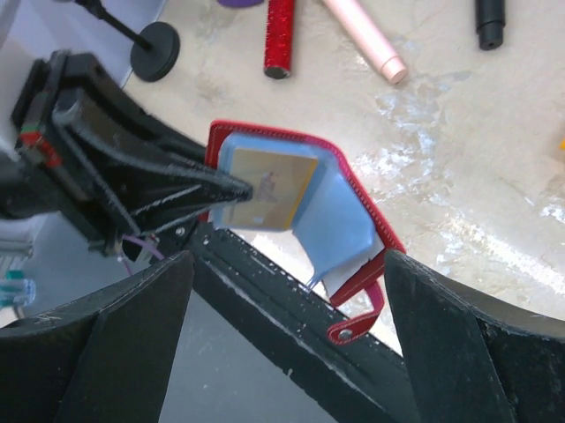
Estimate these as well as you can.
Q: Depth-wise, which is further back, point (x=272, y=345) or point (x=527, y=268)? Tell me briefly.
A: Of point (x=272, y=345) and point (x=527, y=268), the more remote from the camera is point (x=272, y=345).
Q: Depth-wise, which is further back, point (x=35, y=284) or point (x=407, y=347)? Tell me briefly.
A: Of point (x=35, y=284) and point (x=407, y=347), the more remote from the camera is point (x=35, y=284).
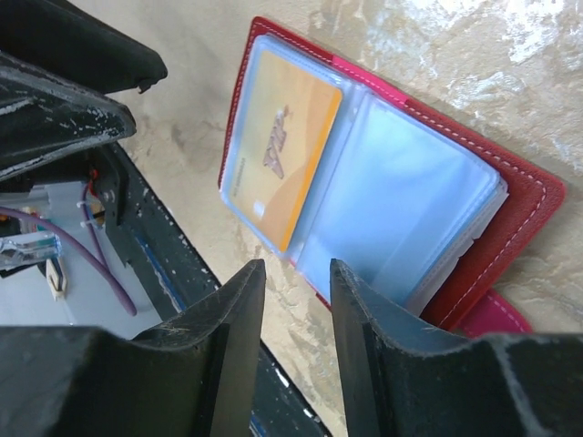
Q: Depth-wise, which is further back, point (x=110, y=187) or point (x=102, y=72)? Tell me briefly.
A: Of point (x=110, y=187) and point (x=102, y=72), the more remote from the camera is point (x=110, y=187).
Q: Depth-wise, which is further back, point (x=155, y=321) or point (x=362, y=192)? Tell me briefly.
A: Of point (x=155, y=321) and point (x=362, y=192), the more remote from the camera is point (x=155, y=321).
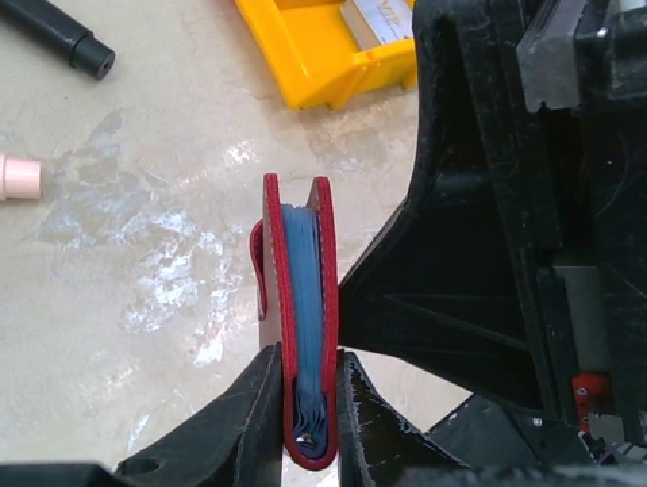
Q: Depth-wise, which is further back, point (x=89, y=330) or point (x=237, y=104)? Tell me briefly.
A: Of point (x=89, y=330) and point (x=237, y=104), the more remote from the camera is point (x=237, y=104).
Q: Depth-wise, which is further back, point (x=99, y=298) or point (x=199, y=165)? Tell me briefly.
A: Of point (x=99, y=298) and point (x=199, y=165), the more remote from the camera is point (x=199, y=165).
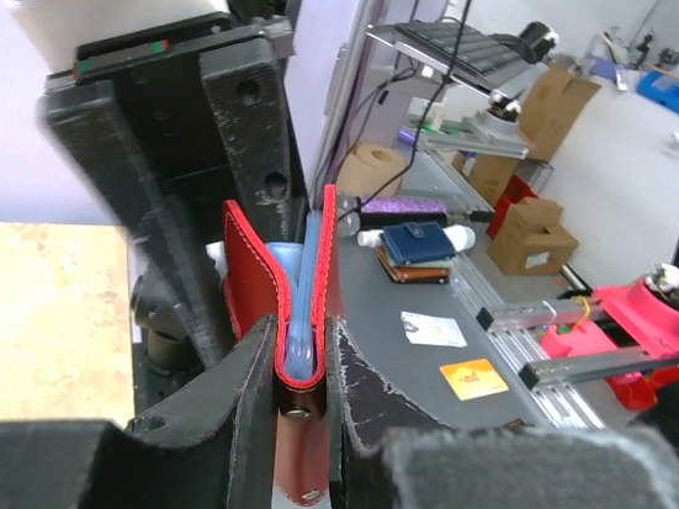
Q: Depth-wise, which is further back, point (x=467, y=208) or point (x=128, y=37)? Tell me briefly.
A: Of point (x=467, y=208) and point (x=128, y=37), the more remote from the camera is point (x=467, y=208).
Q: Depth-wise, which is further back, point (x=426, y=387) or point (x=663, y=104)? Tell me briefly.
A: Of point (x=426, y=387) and point (x=663, y=104), the more remote from the camera is point (x=663, y=104).
